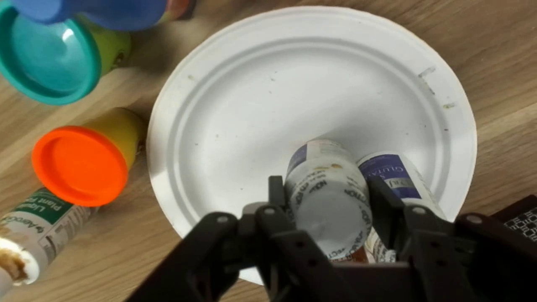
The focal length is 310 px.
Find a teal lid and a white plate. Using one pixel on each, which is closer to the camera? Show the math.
Teal lid: at (49, 53), depth ~ 15.1 cm
White plate: at (308, 74), depth ~ 19.5 cm
Comparison: 15.1 < 19.5
Closer: teal lid
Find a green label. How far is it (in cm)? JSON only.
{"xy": [43, 204], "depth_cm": 20.5}
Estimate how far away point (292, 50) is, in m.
0.19
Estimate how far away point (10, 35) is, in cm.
14.8
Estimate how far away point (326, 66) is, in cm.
19.2
